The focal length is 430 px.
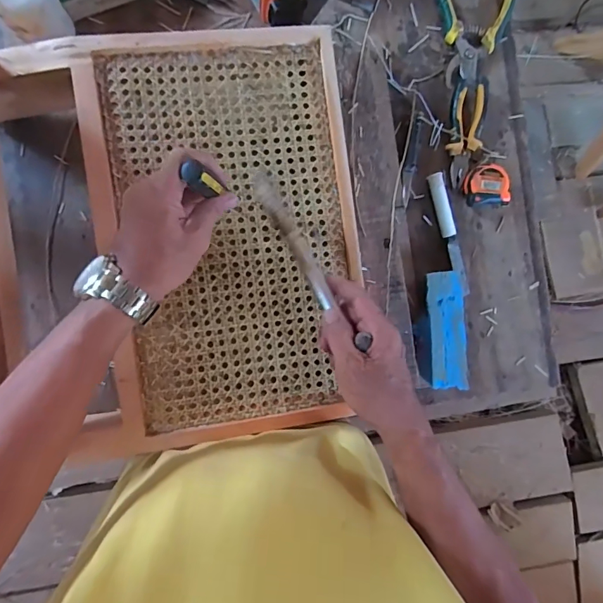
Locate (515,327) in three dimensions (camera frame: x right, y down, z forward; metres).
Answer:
(0.333, 0.040, 0.660)

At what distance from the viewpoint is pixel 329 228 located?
0.537m

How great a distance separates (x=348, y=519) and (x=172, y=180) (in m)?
0.313

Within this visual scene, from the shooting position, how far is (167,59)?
509mm

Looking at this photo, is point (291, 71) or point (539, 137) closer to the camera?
point (291, 71)

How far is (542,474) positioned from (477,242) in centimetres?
115.5

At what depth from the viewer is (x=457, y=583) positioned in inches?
13.46

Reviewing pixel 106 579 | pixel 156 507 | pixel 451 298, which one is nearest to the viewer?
pixel 106 579

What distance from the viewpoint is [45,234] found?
0.615 metres

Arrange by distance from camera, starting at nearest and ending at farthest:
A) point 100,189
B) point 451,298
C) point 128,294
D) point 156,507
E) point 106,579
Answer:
point 106,579 < point 156,507 < point 128,294 < point 100,189 < point 451,298

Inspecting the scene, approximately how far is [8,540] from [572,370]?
64.06 inches

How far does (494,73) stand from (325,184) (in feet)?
1.163

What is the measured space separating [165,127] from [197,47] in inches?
4.12

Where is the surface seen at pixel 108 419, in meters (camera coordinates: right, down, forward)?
(-0.223, 0.136, 0.491)

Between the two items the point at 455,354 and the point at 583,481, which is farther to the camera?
the point at 583,481

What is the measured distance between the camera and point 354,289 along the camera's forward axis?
41.9 cm

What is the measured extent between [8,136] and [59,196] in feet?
0.369

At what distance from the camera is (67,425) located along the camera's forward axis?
0.326 m

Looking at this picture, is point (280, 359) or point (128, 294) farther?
point (280, 359)

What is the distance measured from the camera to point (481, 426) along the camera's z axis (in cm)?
142.5

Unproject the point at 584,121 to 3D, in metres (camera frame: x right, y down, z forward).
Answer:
(0.940, -0.598, 1.411)

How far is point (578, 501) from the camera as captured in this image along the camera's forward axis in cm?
144.9

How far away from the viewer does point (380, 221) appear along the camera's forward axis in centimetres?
56.7
